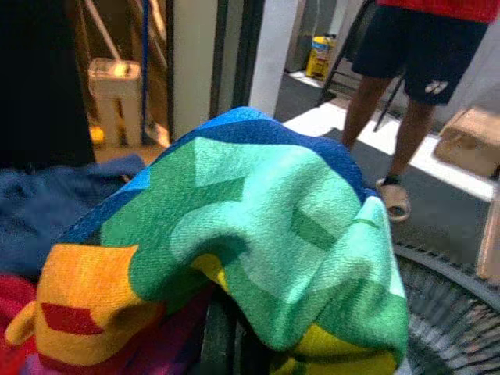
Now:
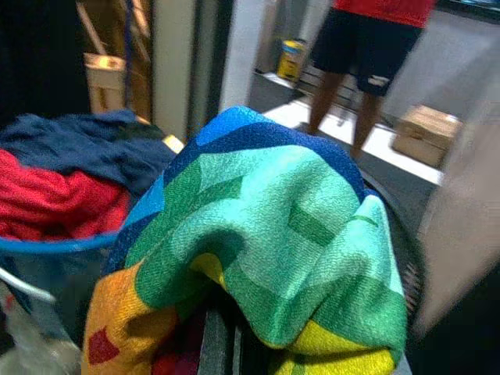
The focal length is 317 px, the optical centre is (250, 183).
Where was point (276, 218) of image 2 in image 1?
moved
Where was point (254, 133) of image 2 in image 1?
on the gripper
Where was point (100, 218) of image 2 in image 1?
hidden
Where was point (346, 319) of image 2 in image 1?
on the gripper
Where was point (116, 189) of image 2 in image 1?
hidden
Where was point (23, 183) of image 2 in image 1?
out of view
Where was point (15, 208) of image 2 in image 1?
out of view
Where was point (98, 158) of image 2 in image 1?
hidden
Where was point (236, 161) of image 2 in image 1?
moved
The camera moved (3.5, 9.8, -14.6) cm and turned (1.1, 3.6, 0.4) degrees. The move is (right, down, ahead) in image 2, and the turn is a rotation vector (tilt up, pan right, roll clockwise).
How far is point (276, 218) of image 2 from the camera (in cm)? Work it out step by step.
In image 1: it moved, so can't triangulate
Depth by eye ≈ 6.3 cm
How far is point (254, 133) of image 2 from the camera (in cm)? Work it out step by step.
In image 1: it moves with the camera, so can't triangulate
Depth by eye ≈ 7.3 cm
